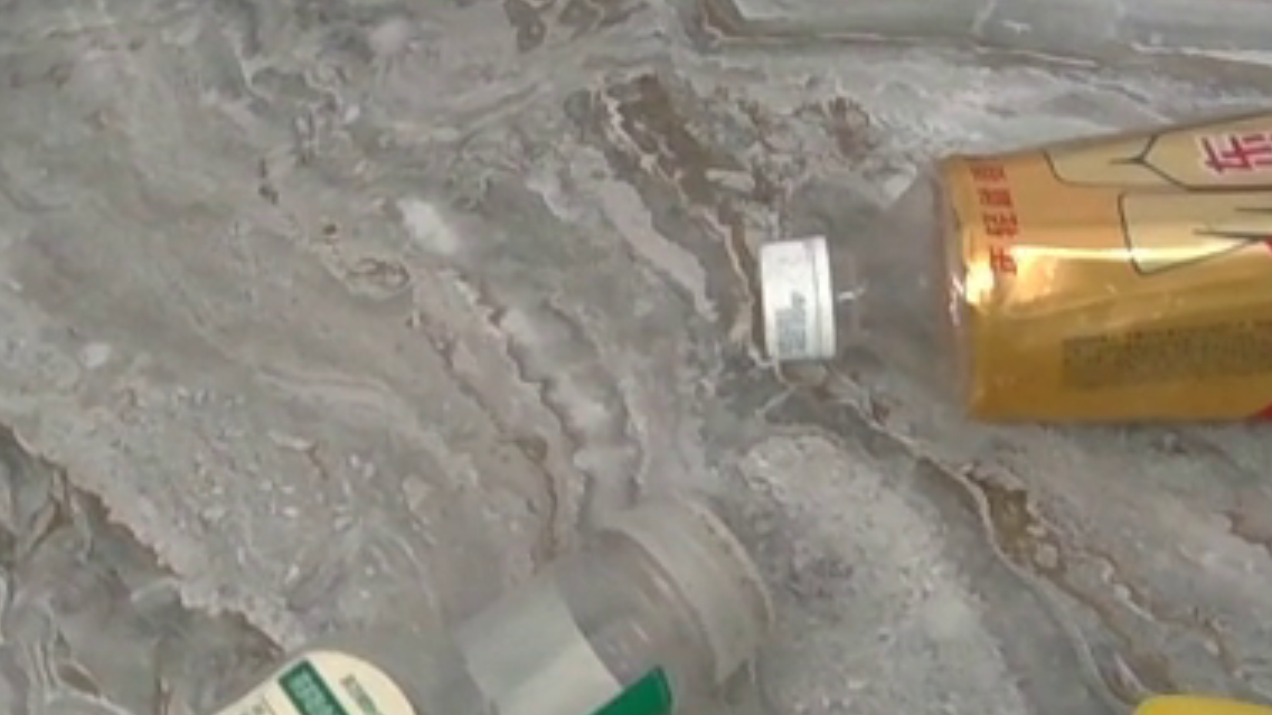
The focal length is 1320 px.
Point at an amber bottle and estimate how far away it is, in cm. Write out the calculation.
Position in the image: (1243, 293)
Edges: (1141, 130), (1148, 422)
Apparent size = √((1148 − 1141)² + (422 − 130)²) = 292 px
True size ≈ 6.7 cm
Distance from the camera = focal length × true size ÷ apparent size = 1320 × 6.7 ÷ 292 = 30.3 cm
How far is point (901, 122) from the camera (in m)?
0.413
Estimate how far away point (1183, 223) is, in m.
0.281
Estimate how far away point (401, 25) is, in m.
0.508
